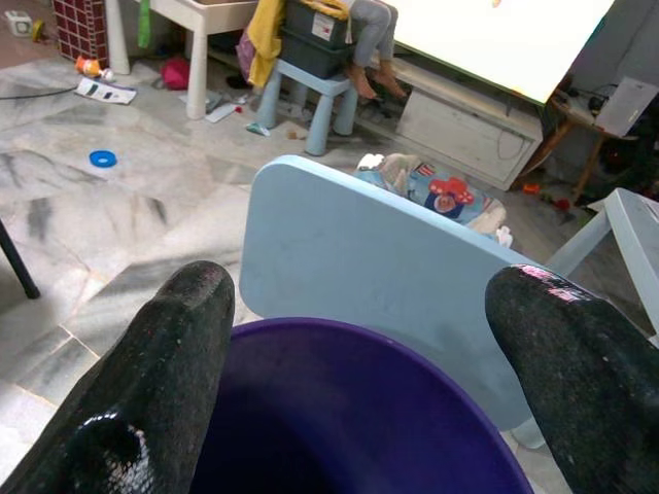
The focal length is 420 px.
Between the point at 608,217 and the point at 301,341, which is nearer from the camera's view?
the point at 301,341

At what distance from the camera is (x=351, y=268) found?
1.374ft

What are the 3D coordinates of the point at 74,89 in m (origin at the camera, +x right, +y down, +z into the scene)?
(-0.935, -0.575, 1.508)

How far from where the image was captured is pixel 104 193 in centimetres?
118.1

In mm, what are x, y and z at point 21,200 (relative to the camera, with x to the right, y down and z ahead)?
(-812, -123, 1086)

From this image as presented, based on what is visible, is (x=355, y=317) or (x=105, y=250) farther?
(x=105, y=250)

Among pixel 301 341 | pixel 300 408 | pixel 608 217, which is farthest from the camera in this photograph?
pixel 608 217

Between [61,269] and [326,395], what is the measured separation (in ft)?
2.879

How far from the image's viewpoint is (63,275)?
0.966m

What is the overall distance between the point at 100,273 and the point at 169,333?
1070 mm

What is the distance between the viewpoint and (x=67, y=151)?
1262mm

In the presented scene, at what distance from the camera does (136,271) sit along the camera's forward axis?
3.361 ft

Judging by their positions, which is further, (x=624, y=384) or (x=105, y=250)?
(x=105, y=250)

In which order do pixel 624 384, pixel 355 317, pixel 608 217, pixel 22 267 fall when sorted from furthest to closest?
pixel 608 217 → pixel 22 267 → pixel 355 317 → pixel 624 384

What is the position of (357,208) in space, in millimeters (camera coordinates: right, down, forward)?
(24, -36, 390)

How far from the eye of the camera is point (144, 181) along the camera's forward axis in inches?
49.59

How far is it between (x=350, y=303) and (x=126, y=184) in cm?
103.8

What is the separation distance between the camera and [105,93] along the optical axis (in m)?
1.539

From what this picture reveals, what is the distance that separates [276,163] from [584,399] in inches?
14.16

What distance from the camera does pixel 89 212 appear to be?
111.7 cm

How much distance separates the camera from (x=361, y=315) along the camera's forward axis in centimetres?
43.9

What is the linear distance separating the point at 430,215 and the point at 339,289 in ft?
0.404

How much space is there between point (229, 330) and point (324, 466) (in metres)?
0.381
